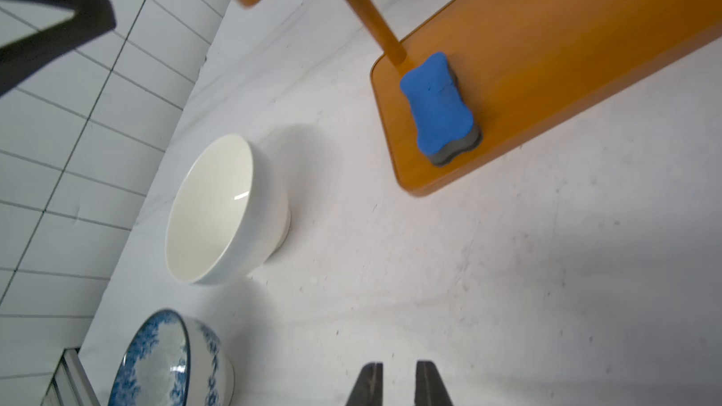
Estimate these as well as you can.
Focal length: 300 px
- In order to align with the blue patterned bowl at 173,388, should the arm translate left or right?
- left
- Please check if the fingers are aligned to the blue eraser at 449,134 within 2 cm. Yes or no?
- no
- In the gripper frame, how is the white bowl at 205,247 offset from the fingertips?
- left 18.4 cm; down 7.0 cm; forward 17.4 cm
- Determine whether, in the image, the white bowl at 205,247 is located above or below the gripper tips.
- above
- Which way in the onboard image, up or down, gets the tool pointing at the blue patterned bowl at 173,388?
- down
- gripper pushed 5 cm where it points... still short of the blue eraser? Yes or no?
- yes
